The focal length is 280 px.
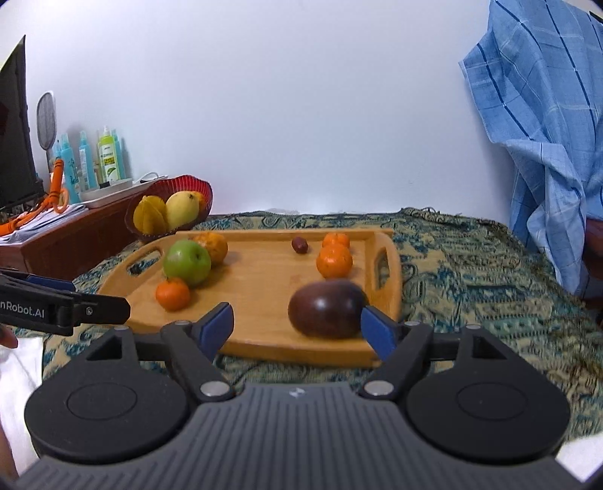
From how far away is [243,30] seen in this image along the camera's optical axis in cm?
59.6

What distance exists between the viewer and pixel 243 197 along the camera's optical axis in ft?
2.552

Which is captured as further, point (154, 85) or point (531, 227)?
point (154, 85)

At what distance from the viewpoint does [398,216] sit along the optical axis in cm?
58.6

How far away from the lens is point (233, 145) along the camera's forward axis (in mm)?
728

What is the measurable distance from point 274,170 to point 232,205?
0.165 meters

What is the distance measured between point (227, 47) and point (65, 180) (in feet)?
1.882

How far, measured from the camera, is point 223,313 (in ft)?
0.380

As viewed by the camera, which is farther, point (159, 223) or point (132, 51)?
point (132, 51)

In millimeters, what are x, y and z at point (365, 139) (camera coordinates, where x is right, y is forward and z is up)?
(161, 644, 247)

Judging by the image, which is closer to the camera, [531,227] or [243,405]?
[243,405]

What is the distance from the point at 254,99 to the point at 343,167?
295mm

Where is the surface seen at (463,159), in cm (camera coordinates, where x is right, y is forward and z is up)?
(41.2, 59.8, 20.3)

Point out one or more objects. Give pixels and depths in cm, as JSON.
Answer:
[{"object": "dark purple fruit", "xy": [326, 309], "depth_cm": 20.2}, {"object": "green apple", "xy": [186, 262], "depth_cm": 30.8}, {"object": "wooden tray", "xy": [264, 286], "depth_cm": 32.7}, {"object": "red bowl", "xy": [203, 188], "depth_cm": 63.9}]

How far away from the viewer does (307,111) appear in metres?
0.651

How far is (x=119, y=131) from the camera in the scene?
79.6 centimetres

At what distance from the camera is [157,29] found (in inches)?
24.85

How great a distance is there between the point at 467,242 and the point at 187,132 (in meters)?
0.771
